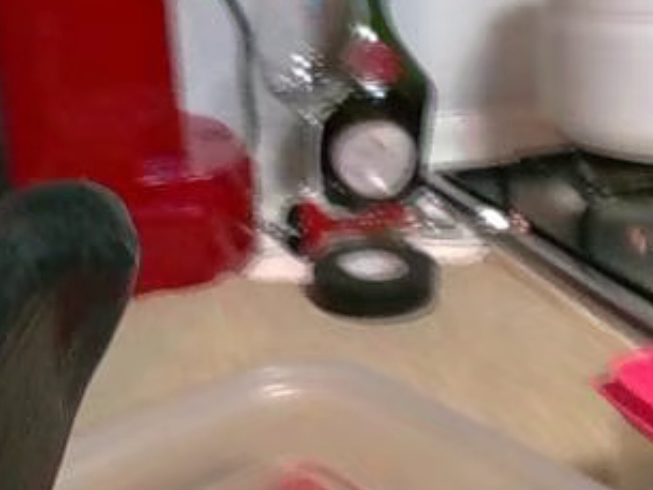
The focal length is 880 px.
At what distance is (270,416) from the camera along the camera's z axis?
270 millimetres

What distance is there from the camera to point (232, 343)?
43.6 cm

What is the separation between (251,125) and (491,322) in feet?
0.82

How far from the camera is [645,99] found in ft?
1.81

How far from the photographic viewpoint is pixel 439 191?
25.08 inches

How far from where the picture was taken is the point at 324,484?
25.1cm

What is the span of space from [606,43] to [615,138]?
6.2 centimetres

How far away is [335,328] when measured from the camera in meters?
0.45

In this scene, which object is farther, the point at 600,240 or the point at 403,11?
the point at 403,11

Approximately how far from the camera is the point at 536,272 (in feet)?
1.66

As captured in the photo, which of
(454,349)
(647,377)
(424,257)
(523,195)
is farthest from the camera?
(523,195)

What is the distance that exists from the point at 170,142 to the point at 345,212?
14.8 centimetres

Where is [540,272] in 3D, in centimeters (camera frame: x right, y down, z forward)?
(12.3, 1.5, 50.7)

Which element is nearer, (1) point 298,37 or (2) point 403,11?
(1) point 298,37

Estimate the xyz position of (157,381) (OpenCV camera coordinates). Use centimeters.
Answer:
(-7.6, 6.1, 40.1)

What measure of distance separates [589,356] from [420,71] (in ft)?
0.92

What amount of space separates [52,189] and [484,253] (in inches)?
18.30

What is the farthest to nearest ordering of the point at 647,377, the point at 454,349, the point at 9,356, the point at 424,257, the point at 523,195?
the point at 523,195
the point at 424,257
the point at 454,349
the point at 647,377
the point at 9,356

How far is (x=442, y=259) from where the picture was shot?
53.0 centimetres

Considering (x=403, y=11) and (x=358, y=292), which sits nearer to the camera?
(x=358, y=292)

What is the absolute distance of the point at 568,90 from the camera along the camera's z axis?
590 mm

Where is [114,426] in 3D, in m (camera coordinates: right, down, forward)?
(-0.061, 0.052, 0.258)
